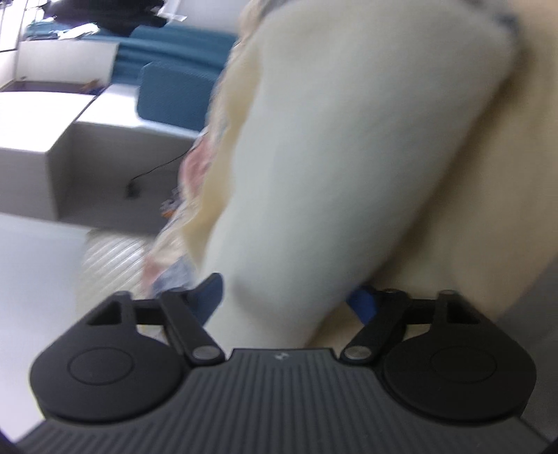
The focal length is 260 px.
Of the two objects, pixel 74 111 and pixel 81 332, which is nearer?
pixel 81 332

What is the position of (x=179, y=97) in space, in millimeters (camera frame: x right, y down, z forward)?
(-572, -657, 1245)

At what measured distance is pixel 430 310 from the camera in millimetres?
77

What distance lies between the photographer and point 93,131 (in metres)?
1.161

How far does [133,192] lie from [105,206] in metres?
0.220

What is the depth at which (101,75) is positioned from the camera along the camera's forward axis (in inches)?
58.67

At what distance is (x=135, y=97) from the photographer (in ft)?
5.094

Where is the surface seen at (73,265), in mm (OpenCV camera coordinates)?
(-1141, 266, 1051)

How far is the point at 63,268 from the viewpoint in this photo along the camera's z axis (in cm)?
100.8

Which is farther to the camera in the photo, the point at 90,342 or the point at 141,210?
the point at 141,210

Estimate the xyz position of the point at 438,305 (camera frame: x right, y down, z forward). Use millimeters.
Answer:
(54, 31, 75)

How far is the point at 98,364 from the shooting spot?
42 mm

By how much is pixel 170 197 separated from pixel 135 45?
1309 millimetres

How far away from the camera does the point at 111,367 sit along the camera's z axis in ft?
0.141

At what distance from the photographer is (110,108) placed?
130.9 centimetres

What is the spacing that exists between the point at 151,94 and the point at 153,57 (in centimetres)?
80.4

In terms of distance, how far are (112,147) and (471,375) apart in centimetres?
170.1

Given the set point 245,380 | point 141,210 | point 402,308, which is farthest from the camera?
point 141,210

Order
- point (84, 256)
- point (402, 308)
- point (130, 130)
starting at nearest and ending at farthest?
point (402, 308) → point (84, 256) → point (130, 130)

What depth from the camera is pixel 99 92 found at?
1.404 m

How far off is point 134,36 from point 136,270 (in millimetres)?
1760

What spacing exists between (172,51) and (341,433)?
88.47 inches

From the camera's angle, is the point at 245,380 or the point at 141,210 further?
the point at 141,210
